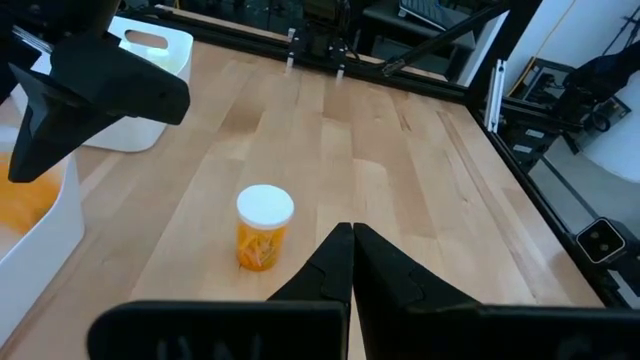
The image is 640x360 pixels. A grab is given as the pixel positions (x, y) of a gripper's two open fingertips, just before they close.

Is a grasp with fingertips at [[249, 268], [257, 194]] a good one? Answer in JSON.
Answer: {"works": true}

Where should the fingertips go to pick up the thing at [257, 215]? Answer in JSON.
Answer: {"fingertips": [[221, 222], [300, 233]]}

